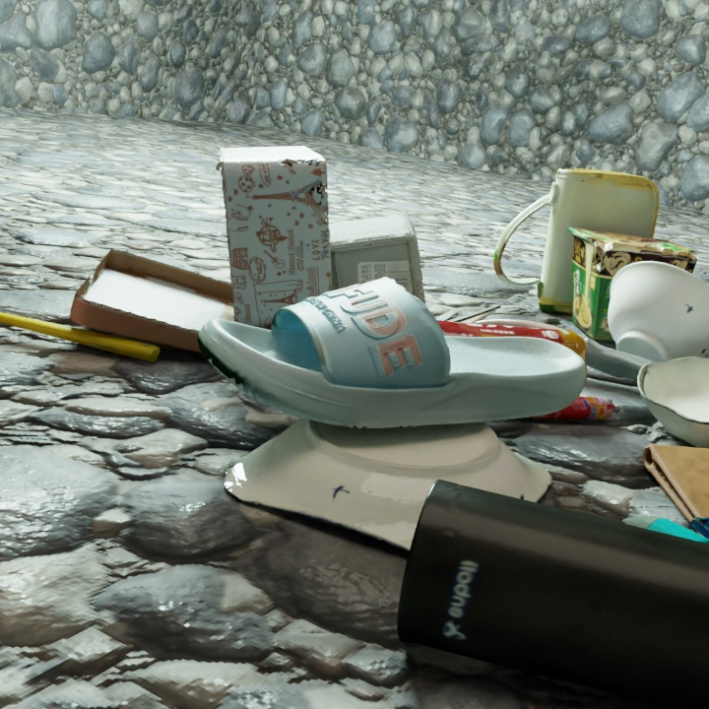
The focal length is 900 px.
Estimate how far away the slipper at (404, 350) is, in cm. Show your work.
Edges: (206, 352), (578, 355)
Real size across the view: about 22.5 cm
Apparent size = sqrt((578 - 206)^2 + (355 - 352)^2) = 372 px
Depth = focal length * real size / apparent size = 900 * 22.5 / 372 = 54.4 cm
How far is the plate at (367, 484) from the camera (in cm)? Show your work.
Edges: (224, 478), (551, 484)
Real size across the view: about 19.0 cm
Apparent size = sqrt((551 - 224)^2 + (484 - 478)^2) = 327 px
Depth = focal length * real size / apparent size = 900 * 19.0 / 327 = 52.3 cm
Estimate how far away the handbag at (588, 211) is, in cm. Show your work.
Edges: (655, 183), (540, 308)
Real size across the view: about 19.2 cm
Apparent size = sqrt((655 - 540)^2 + (308 - 183)^2) = 170 px
Depth = focal length * real size / apparent size = 900 * 19.2 / 170 = 101.6 cm
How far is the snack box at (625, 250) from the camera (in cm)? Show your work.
Edges: (571, 266), (695, 266)
Real size across the view: about 13.0 cm
Apparent size = 695 - 571 = 124 px
Depth = focal length * real size / apparent size = 900 * 13.0 / 124 = 94.4 cm
